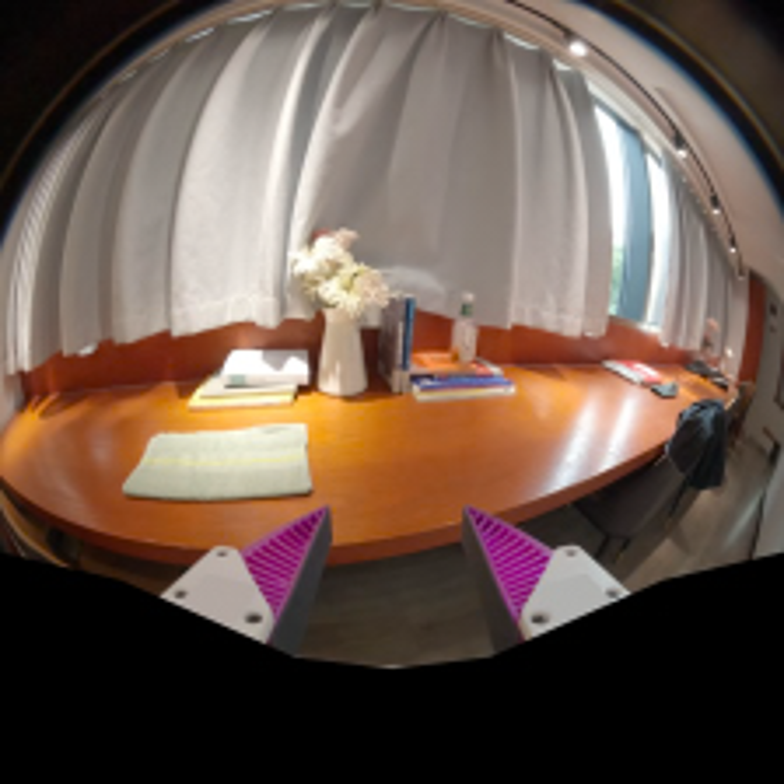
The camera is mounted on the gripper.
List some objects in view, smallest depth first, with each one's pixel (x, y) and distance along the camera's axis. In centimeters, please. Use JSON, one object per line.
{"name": "light green towel", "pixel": [271, 460], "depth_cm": 48.4}
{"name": "white flower bouquet", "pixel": [327, 271], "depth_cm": 61.5}
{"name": "book", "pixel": [211, 390], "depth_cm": 67.2}
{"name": "book", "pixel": [281, 397], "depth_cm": 69.2}
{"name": "book", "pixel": [243, 369], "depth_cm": 69.9}
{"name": "book", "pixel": [397, 320], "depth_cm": 72.4}
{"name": "white vase", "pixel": [341, 358], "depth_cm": 73.0}
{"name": "clear bottle", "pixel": [463, 334], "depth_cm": 81.1}
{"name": "book", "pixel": [439, 362], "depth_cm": 86.7}
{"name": "book", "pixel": [638, 372], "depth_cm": 107.4}

